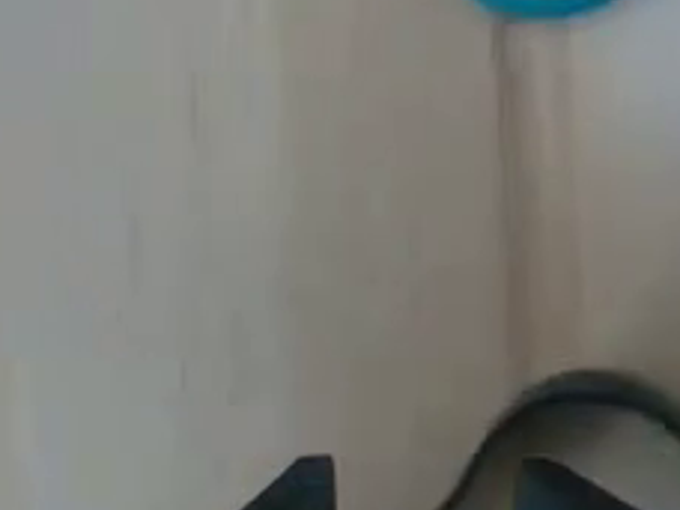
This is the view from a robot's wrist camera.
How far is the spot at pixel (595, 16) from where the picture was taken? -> It's about 12.1 centimeters away.
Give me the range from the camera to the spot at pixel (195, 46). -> 13.5 centimeters from the camera.
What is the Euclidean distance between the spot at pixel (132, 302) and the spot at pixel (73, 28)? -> Around 4.0 centimeters, point to point.
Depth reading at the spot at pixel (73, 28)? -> Approximately 14.0 centimeters.
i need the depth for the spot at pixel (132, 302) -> Looks like 13.9 centimeters.
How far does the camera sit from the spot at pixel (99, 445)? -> 14.1 centimeters from the camera.
